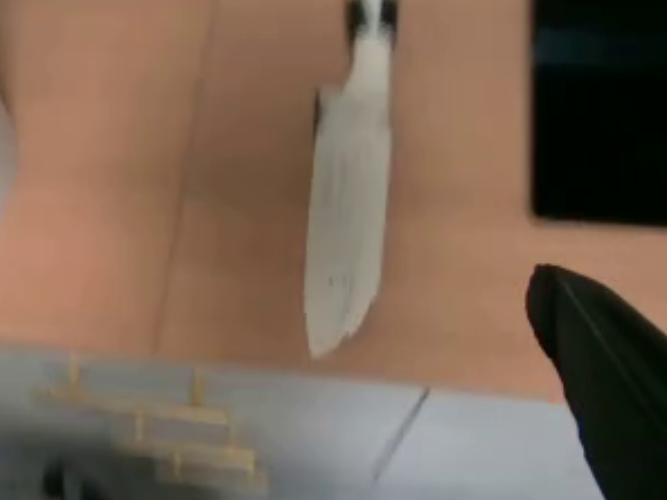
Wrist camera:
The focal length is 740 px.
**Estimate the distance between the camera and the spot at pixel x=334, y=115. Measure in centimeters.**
45.7

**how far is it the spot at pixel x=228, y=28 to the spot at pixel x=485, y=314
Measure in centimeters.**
25.2

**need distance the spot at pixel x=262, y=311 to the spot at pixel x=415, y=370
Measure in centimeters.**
9.0

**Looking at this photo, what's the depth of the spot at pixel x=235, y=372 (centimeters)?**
40.9

